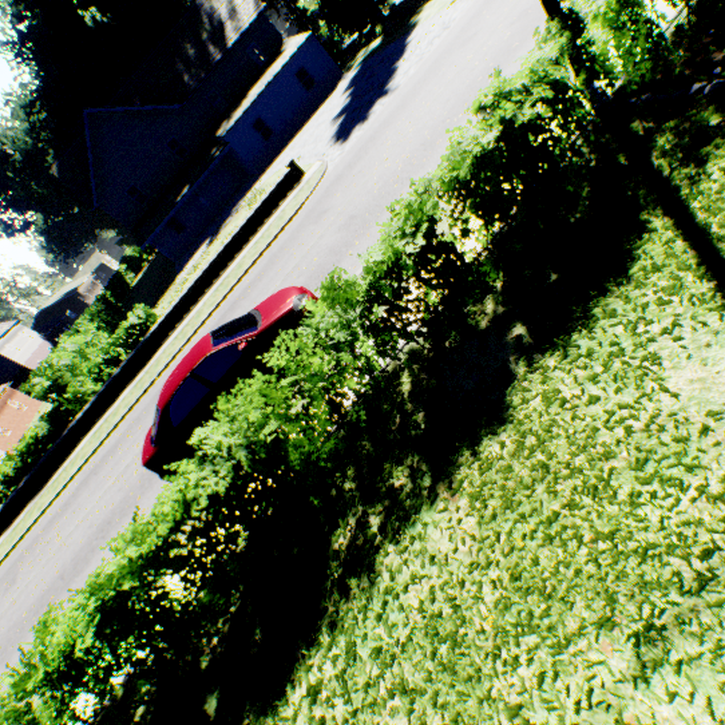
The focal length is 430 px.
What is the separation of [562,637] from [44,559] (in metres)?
16.0

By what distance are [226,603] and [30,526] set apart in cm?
1626

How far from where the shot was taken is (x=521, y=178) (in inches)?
211

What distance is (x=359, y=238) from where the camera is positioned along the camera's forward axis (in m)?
10.9

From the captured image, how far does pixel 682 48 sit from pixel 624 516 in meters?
7.11

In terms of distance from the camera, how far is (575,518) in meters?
3.73

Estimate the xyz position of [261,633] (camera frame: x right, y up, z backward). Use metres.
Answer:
(-1.27, -3.43, -5.65)

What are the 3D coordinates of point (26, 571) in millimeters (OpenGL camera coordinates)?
(-10907, -6759, -14526)

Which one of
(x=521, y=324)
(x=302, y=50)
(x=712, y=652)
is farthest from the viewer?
(x=302, y=50)

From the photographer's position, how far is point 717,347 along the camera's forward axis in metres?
3.69

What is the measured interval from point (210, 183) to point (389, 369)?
3586 cm

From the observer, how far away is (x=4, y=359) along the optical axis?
47967 millimetres

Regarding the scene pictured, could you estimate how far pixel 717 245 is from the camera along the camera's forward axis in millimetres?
4178

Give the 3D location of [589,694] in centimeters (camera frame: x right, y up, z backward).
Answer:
(160, -232, -306)

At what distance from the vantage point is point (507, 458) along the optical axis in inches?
179

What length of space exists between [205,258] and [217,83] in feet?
58.0

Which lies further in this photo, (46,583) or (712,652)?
(46,583)

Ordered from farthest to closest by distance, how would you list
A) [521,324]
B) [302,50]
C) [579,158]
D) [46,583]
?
[302,50] > [46,583] > [579,158] > [521,324]

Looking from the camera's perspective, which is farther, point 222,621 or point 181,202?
point 181,202

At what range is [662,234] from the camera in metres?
4.65

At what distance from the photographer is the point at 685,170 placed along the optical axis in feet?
16.0

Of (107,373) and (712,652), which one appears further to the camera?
(107,373)

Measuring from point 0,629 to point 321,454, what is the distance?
13.9 m
